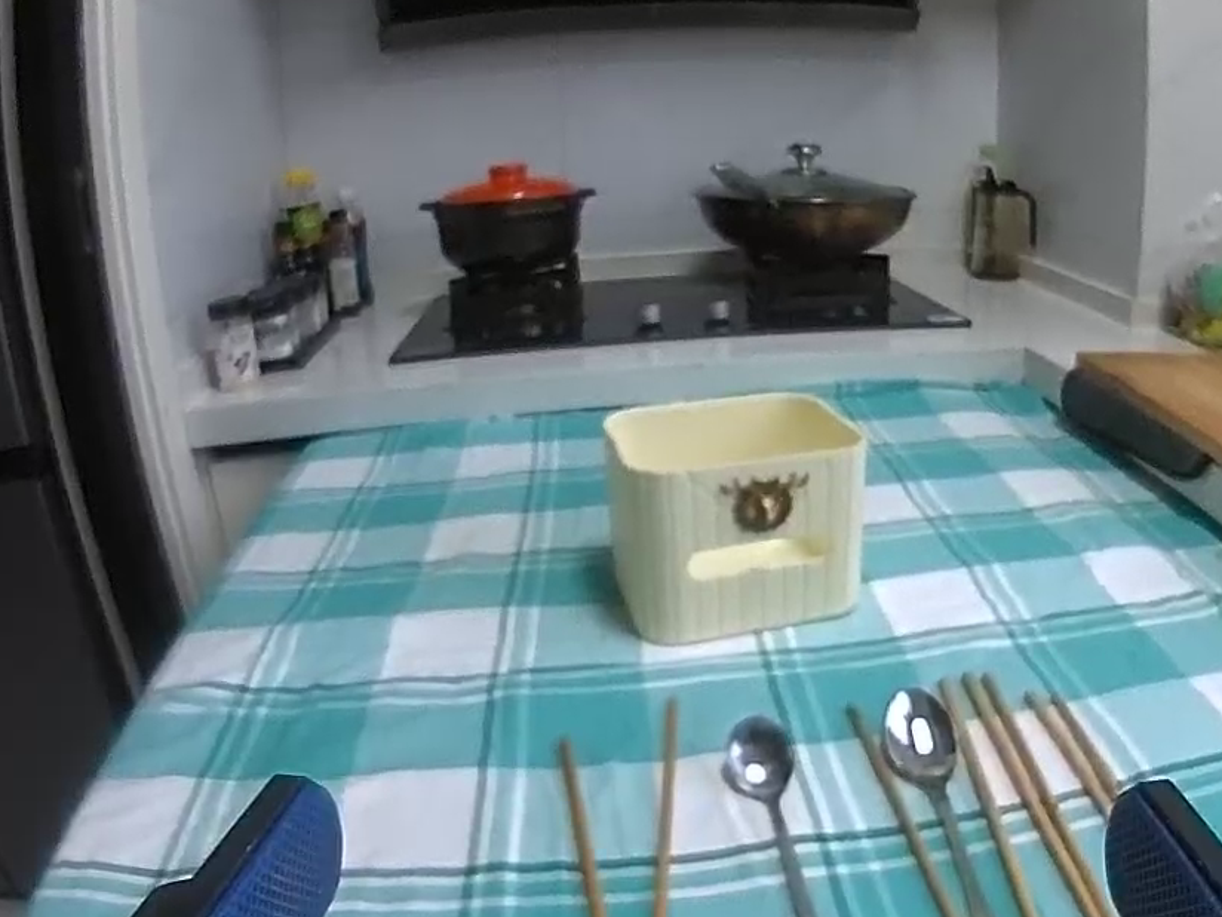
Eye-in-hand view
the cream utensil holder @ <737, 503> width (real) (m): 0.161
